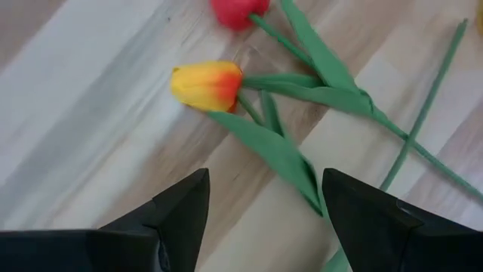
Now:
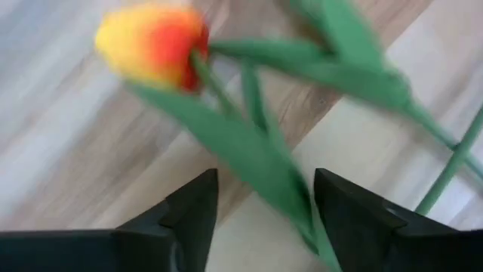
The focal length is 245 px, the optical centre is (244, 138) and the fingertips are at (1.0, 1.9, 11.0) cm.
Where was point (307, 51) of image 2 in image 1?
[304, 81]
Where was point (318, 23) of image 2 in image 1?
[310, 62]
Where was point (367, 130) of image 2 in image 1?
[347, 131]
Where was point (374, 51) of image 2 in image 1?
[349, 78]
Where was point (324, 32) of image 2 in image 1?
[315, 68]
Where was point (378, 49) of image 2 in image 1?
[349, 78]
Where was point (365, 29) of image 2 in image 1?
[341, 64]
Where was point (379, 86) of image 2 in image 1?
[355, 100]
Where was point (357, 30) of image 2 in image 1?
[335, 67]
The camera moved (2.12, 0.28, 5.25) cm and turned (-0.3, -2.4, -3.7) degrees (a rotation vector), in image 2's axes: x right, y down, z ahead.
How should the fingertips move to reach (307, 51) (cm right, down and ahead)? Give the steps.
Match in image 1: (304, 81)
Lens distortion: small
With the camera's turn undone = (304, 81) rotated by (0.3, 2.4, 3.7) degrees = (319, 83)
Parallax in y = 83 - 51 = 32 px
Pixels from centre = 83 - 138 = -55 px
Depth = (focal length · move down - pixels from centre · move ahead) / parallax = (245 · 0.28 - (-55) · 5.25) / 32 = (68.6 - (-288.75)) / 32 = 357.35 / 32 = 11.2 cm
Right of the camera = (x - centre x) · depth / focal length = (307 - 244) · 11.2 / 245 = 2.9 cm
Down from the camera = (y - centre y) · depth / focal length = (51 - 138) · 11.2 / 245 = -4.0 cm
From the fingertips = (right, down, depth) - fingertips = (2.9, -4.0, 11.2) - (1.0, 1.9, 11.0) = (1.9, -5.9, 0.2) cm
Is that point where the fingertips would close? no
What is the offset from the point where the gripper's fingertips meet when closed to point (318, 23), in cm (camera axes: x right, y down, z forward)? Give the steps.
Match in image 1: (310, 62)
Lens distortion: small
With the camera's turn undone = (310, 62) rotated by (0.3, 2.4, 3.7) degrees = (326, 64)
Parallax in y = 64 - 23 = 41 px
Pixels from centre = 64 - 138 = -74 px
Depth = (focal length · move down - pixels from centre · move ahead) / parallax = (245 · 0.28 - (-74) · 5.25) / 41 = (68.6 - (-388.5)) / 41 = 457.1 / 41 = 11.1 cm
Right of the camera = (x - centre x) · depth / focal length = (318 - 244) · 11.1 / 245 = 3.4 cm
Down from the camera = (y - centre y) · depth / focal length = (23 - 138) · 11.1 / 245 = -5.2 cm
From the fingertips = (right, down, depth) - fingertips = (3.4, -5.2, 11.1) - (1.0, 1.9, 11.0) = (2.4, -7.1, 0.1) cm
Is that point where the fingertips would close? no
